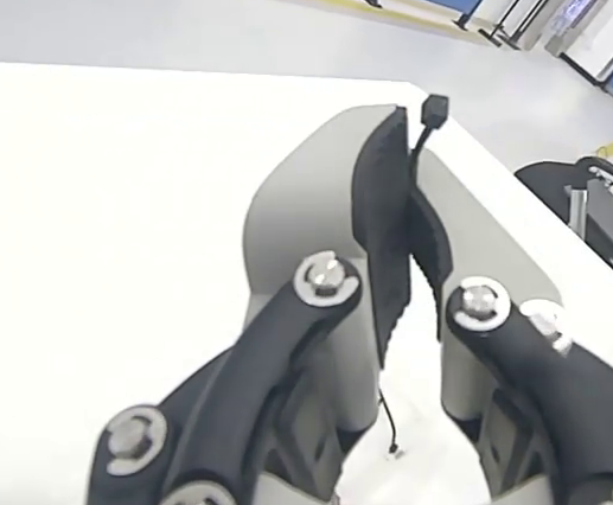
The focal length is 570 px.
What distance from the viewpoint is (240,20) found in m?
2.29

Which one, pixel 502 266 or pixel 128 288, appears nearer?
pixel 502 266

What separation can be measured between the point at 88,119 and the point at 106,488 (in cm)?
39.2

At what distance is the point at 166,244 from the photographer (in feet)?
1.25

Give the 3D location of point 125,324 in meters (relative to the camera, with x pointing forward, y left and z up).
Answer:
(0.327, 0.095, -0.037)

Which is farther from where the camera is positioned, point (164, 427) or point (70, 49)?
point (70, 49)

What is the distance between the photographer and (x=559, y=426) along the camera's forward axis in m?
0.07

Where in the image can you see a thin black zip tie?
(436, 112)

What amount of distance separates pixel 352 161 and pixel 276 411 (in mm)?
45

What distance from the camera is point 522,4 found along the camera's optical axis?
4371 millimetres

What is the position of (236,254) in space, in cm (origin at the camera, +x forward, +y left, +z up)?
(40.6, 4.7, -0.1)

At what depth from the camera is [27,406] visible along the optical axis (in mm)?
275

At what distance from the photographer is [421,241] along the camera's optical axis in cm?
11.1

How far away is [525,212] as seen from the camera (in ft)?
2.39

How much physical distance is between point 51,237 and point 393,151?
0.28m

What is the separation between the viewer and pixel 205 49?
196.1cm

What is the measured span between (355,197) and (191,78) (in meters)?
0.48
